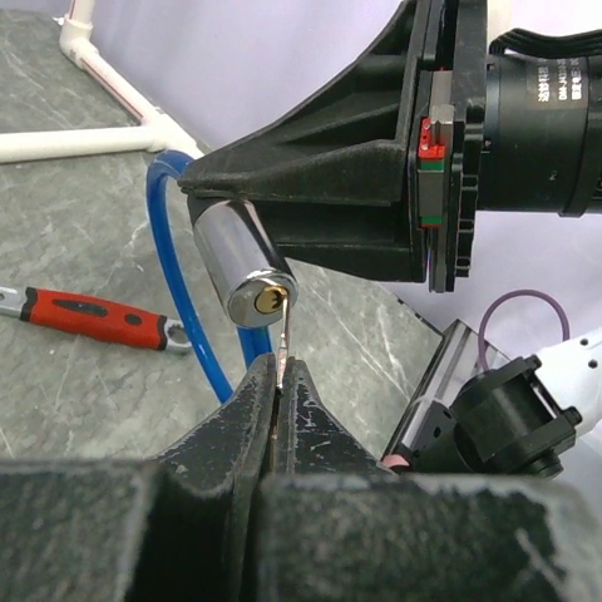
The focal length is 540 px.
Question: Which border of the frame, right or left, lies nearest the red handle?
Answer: Left

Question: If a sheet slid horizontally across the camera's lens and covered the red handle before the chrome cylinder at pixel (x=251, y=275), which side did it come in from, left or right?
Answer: Left

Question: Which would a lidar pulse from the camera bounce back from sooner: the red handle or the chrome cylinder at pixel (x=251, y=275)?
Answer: The chrome cylinder

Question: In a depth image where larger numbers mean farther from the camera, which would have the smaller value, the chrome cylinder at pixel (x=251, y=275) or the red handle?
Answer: The chrome cylinder

